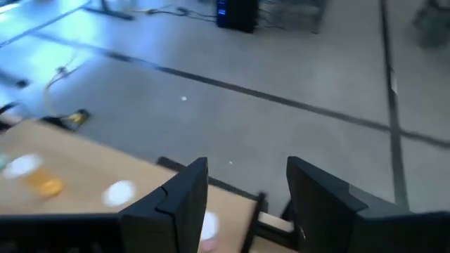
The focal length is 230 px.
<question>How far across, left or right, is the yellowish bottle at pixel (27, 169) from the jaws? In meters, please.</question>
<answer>Should be 0.23 m to the left.</answer>
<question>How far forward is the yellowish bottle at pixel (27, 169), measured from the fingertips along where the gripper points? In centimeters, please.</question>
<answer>Still 12 cm.</answer>
